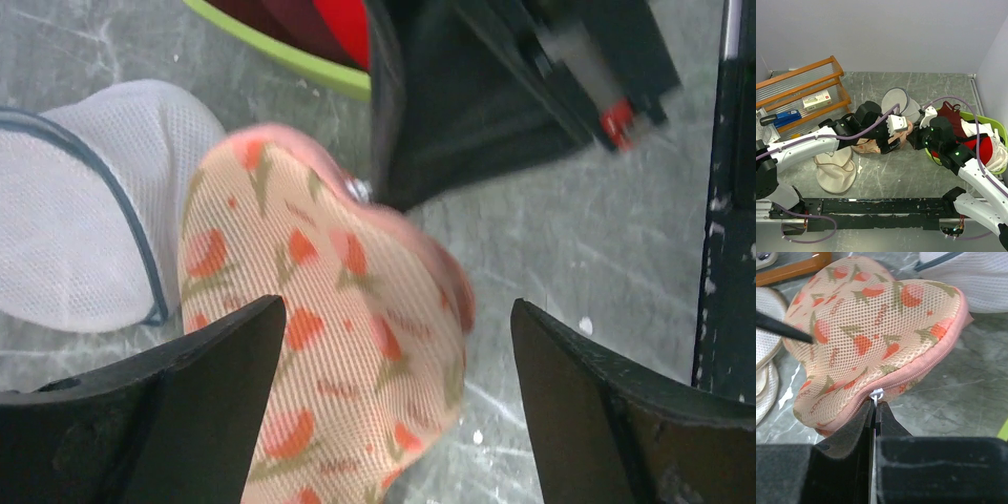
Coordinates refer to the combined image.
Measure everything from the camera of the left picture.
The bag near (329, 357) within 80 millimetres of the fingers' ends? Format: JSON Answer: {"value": true}
